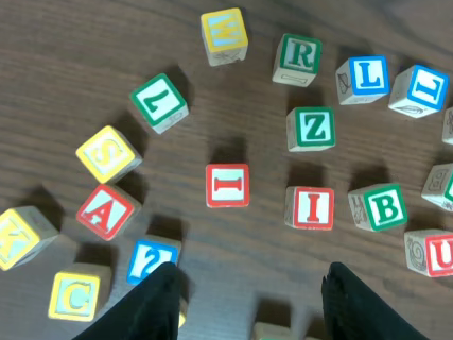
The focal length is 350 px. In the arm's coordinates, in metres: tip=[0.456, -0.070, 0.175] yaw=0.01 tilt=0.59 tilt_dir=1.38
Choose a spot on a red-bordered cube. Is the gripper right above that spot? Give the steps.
Red-bordered cube: at (228, 193)
Spot straight below the gripper: (216, 230)
Error right in the image ~ 0.006 m
Error up in the image ~ 0.028 m
Image right, in the arm's axes = (cos(yaw), sin(yaw)) = (cos(0.01), sin(0.01)) = (1.000, 0.010)
Image up, in the arm's axes = (-sin(yaw), cos(yaw)) = (-0.010, 1.000)
Move = error right * image right + error up * image up = 0.006 * (1.000, 0.010) + 0.028 * (-0.010, 1.000) = (0.006, 0.028) m
Target = tip + move = (0.456, -0.070) + (0.006, 0.028) = (0.462, -0.042) m
Distance to move = sqrt(0.006**2 + 0.028**2) = 0.029 m
Lined up (within 0.02 m)? 0.029 >= 0.02, so no
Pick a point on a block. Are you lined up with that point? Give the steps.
Block: at (20, 233)
Spot straight below the gripper: (216, 230)
Error right in the image ~ -0.132 m
Error up in the image ~ -0.001 m
Image right, in the arm's axes = (cos(yaw), sin(yaw)) = (cos(0.01), sin(0.01)) = (1.000, 0.010)
Image up, in the arm's axes = (-sin(yaw), cos(yaw)) = (-0.010, 1.000)
Move = error right * image right + error up * image up = -0.132 * (1.000, 0.010) + (-0.001) * (-0.010, 1.000) = (-0.132, -0.002) m
Target = tip + move = (0.456, -0.070) + (-0.132, -0.002) = (0.324, -0.072) m
Distance to move = sqrt((-0.132)**2 + (-0.002)**2) = 0.132 m
Lined up (within 0.02 m)? 0.132 >= 0.02, so no
